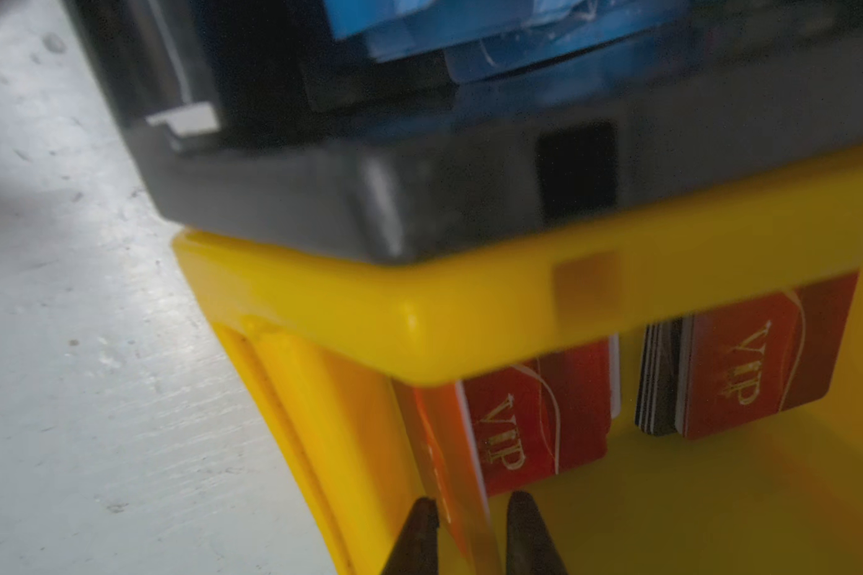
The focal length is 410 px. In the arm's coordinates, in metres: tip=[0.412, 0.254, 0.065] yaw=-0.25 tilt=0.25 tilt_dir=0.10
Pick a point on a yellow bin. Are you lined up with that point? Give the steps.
Yellow bin: at (851, 557)
Where the gripper would land: (406, 390)
Offset right in the image: about 0.107 m
Offset up in the image: about -0.020 m
Image right, in the arm's axes = (cos(yaw), sin(yaw)) = (cos(-0.25), sin(-0.25)) = (0.969, -0.247)
Image up, in the arm's axes = (-sin(yaw), cos(yaw)) = (0.247, 0.969)
Move = offset right * image right + offset up * image up = 0.107 * (0.969, -0.247) + (-0.020) * (0.247, 0.969) = (0.099, -0.046) m
New position = tip + move = (0.412, 0.254) + (0.099, -0.046) = (0.511, 0.208) m
Length of the move = sqrt(0.099^2 + (-0.046)^2) = 0.109 m
Lined up (within 0.02 m)? 0.109 >= 0.02, so no
